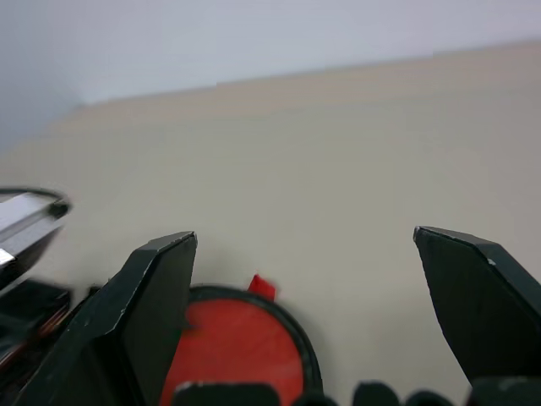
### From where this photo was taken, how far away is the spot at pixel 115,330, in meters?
about 0.057 meters

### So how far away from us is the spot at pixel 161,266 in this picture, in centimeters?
about 7.5 centimeters

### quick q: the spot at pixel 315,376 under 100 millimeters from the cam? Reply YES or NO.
NO

